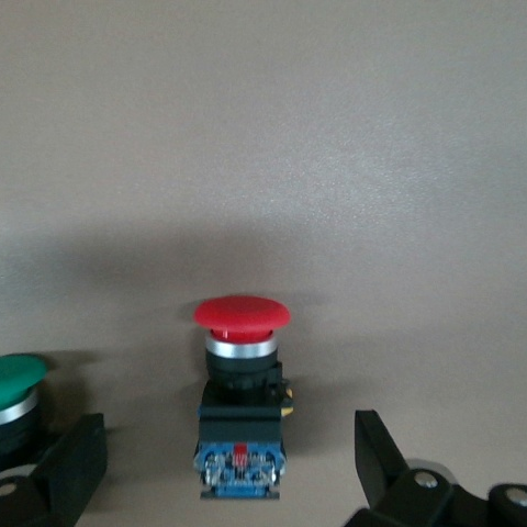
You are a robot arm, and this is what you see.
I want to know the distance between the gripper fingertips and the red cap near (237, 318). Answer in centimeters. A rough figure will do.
About 4 cm.
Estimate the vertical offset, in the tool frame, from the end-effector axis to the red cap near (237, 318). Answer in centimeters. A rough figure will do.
4 cm up.
